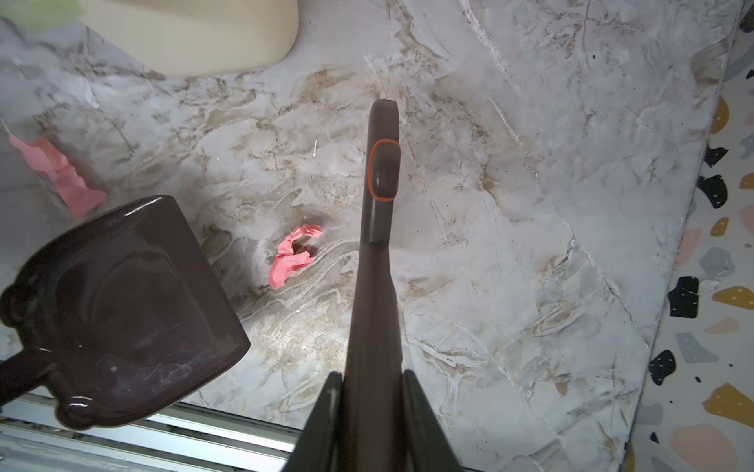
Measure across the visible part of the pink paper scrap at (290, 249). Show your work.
Actual span ≈ 4.0 cm
Opposite edges: (283, 240), (304, 267)
Span in the image = sqrt((304 - 283)^2 + (267 - 240)^2) = 34 px
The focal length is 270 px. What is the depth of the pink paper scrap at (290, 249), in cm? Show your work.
Depth = focal length * actual span / span in the image = 270 * 4.0 / 34 = 31.8 cm
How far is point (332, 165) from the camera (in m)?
0.314
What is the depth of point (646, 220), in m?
0.347
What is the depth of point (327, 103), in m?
0.312
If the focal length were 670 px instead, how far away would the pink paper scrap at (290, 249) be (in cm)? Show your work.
Depth = focal length * actual span / span in the image = 670 * 4.0 / 34 = 78.8 cm
